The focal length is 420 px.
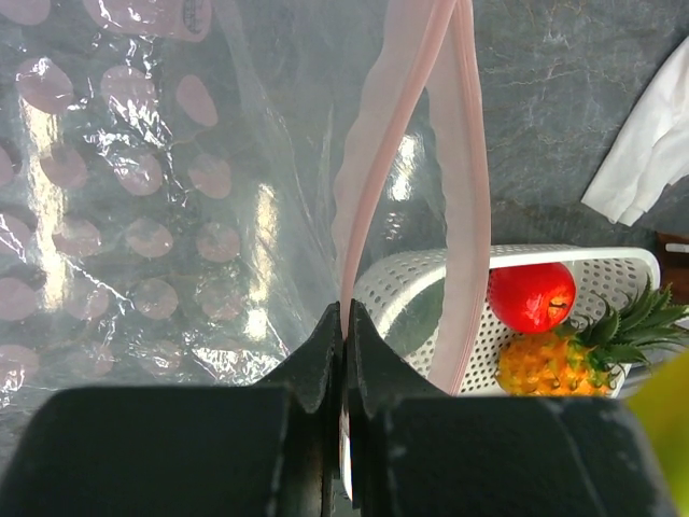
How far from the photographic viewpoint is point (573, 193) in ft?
1.496

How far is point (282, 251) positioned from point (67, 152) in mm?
153

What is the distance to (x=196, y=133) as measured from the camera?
0.272 m

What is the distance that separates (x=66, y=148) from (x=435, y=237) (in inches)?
10.96

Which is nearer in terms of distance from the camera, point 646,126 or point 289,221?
point 289,221

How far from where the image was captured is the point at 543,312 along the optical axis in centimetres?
38.6

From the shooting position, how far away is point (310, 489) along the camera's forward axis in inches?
2.16

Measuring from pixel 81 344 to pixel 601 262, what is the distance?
0.497 meters

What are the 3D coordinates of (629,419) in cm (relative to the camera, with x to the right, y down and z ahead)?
(2.2, 1.3, 3.3)

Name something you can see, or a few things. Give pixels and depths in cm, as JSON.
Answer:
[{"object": "bag", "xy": [140, 215], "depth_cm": 27.5}]

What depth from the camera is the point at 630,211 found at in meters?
0.476

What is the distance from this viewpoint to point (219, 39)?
0.258 metres

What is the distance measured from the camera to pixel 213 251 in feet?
1.004

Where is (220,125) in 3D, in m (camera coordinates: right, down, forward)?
(-0.086, -0.089, 0.277)

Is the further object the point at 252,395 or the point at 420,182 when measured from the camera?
the point at 420,182

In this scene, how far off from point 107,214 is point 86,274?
0.043m

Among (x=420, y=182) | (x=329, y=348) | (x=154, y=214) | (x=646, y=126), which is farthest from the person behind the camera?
(x=646, y=126)

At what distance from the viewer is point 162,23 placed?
24.2 cm
